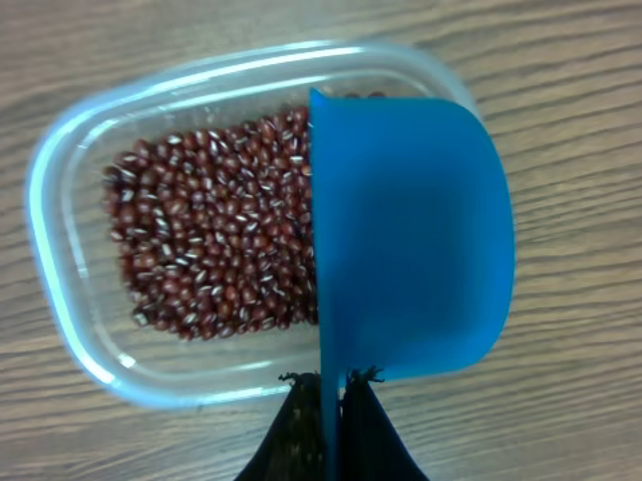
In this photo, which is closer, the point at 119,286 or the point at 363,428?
the point at 363,428

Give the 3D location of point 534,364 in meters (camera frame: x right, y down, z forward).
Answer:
(0.116, 0.067, 0.230)

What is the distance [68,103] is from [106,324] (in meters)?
0.112

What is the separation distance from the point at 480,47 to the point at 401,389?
0.594 ft

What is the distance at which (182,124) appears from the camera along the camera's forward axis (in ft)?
0.709

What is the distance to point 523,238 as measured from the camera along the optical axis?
221mm

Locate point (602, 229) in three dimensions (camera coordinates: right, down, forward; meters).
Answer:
(0.148, -0.006, 0.220)

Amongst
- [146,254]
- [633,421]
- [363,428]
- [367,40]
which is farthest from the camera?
[633,421]

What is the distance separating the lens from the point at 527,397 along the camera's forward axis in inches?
9.17

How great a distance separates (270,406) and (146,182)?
5.25 inches

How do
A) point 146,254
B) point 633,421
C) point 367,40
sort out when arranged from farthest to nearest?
point 633,421
point 367,40
point 146,254

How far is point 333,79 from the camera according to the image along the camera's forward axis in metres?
0.211

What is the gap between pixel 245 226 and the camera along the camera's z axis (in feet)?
0.620

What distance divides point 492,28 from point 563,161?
7.5 centimetres

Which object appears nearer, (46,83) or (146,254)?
(146,254)

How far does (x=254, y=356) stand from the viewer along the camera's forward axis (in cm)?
23.2

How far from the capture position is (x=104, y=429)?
23.9 cm

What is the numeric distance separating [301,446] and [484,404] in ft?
0.670

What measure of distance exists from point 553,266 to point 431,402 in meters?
0.098

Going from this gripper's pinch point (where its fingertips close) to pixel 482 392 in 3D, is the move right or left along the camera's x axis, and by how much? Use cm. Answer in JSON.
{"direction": "right", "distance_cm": 8.4}

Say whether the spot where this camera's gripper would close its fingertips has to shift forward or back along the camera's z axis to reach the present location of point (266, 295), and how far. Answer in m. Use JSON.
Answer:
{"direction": "forward", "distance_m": 0.098}

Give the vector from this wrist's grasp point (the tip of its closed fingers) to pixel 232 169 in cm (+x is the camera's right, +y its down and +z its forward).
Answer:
(-4.2, -6.5, 9.3)

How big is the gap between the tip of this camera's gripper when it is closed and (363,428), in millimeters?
28

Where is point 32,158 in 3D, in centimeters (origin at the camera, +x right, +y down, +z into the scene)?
(-14.2, -4.1, 21.9)

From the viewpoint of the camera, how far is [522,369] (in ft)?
0.757

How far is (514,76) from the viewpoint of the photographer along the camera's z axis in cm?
21.0

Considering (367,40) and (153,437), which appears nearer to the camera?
(367,40)
